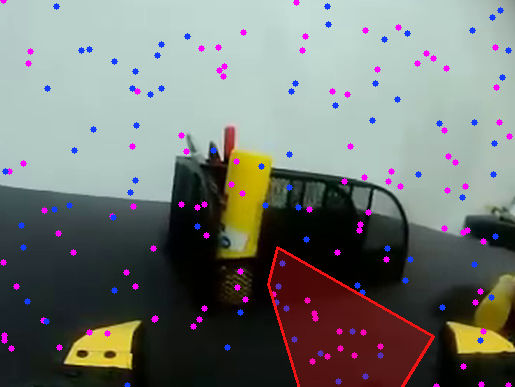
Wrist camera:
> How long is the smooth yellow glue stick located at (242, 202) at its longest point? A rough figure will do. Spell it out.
Seven centimetres.
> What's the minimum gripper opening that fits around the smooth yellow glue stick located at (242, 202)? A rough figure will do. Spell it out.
Three centimetres.
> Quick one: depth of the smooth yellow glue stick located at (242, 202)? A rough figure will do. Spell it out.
Twenty-one centimetres.
